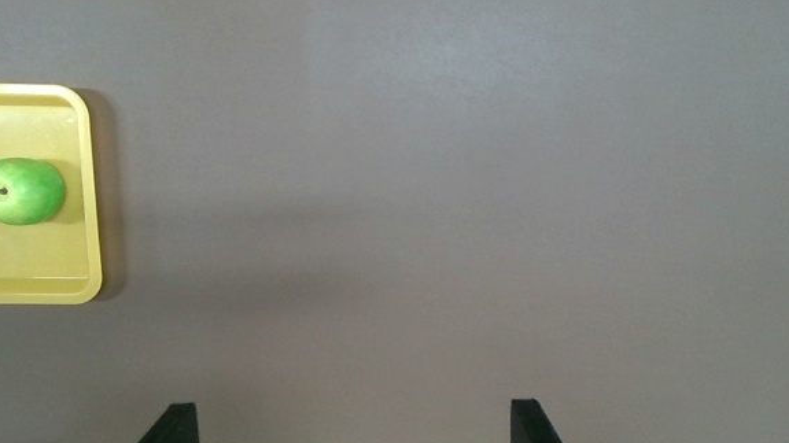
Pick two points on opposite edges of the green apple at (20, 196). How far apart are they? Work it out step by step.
Actual span ≈ 7.4 cm
Edges: (20, 158), (20, 224)
Span in pixels = 224 - 158 = 66 px
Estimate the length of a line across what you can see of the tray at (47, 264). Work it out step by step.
Actual span ≈ 26.0 cm
Edges: (24, 85), (24, 302)
Span in pixels = 302 - 85 = 217 px
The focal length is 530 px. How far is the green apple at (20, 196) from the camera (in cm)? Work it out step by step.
Distance = focal length * actual span / span in pixels = 530 * 7.4 / 66 = 59.4 cm
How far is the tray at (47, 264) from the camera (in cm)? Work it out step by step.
Distance = focal length * actual span / span in pixels = 530 * 26.0 / 217 = 63.5 cm
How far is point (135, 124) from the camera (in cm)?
63.9
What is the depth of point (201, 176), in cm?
65.3
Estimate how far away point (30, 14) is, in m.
0.612
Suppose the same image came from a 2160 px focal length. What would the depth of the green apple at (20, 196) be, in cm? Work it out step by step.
Distance = focal length * actual span / span in pixels = 2160 * 7.4 / 66 = 242.2 cm
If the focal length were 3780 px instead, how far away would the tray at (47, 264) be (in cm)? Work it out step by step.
Distance = focal length * actual span / span in pixels = 3780 * 26.0 / 217 = 452.9 cm
